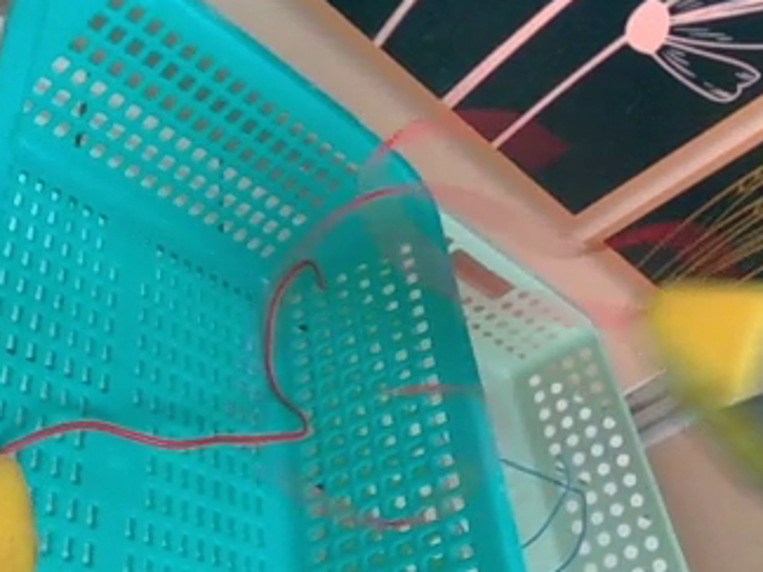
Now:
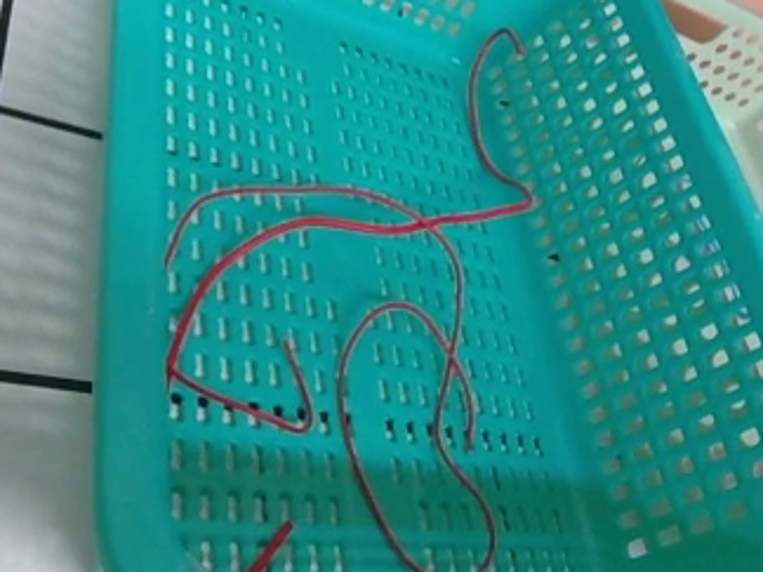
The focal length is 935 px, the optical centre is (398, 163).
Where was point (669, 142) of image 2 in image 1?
[438, 398]
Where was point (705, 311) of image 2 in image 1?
[441, 565]
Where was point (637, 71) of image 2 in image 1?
[421, 326]
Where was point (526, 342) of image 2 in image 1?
[275, 570]
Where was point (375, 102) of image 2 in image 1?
[179, 309]
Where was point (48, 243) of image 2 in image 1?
out of view
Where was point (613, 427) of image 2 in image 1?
out of view
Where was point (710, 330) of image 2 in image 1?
out of view
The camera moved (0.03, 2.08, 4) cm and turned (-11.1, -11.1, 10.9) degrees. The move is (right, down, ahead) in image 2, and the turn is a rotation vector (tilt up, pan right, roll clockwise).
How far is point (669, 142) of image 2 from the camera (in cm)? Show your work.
Same point in image 1: (438, 398)
Lens distortion: small
Corrected for the turn = (438, 398) rotated by (11.1, 11.1, -10.9) degrees = (646, 188)
Shift in y = 188 - 142 = 46 px
Pixels from centre = 188 - 163 = 25 px
Depth = (focal length * move down - pixels from centre * move ahead) / shift = (935 * 2.08 - 25 * 4) / 46 = (1944.8 - 100) / 46 = 1844.8 / 46 = 40.1 cm
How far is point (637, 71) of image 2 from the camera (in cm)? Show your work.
Same point in image 1: (421, 326)
Lens distortion: small
Corrected for the turn = (421, 326) rotated by (11.1, 11.1, -10.9) degrees = (617, 121)
Shift in y = 121 - 71 = 50 px
Pixels from centre = 121 - 163 = -42 px
Depth = (focal length * move down - pixels from centre * move ahead) / shift = (935 * 2.08 - (-42) * 4) / 50 = (1944.8 - (-168)) / 50 = 2112.8 / 50 = 42.3 cm
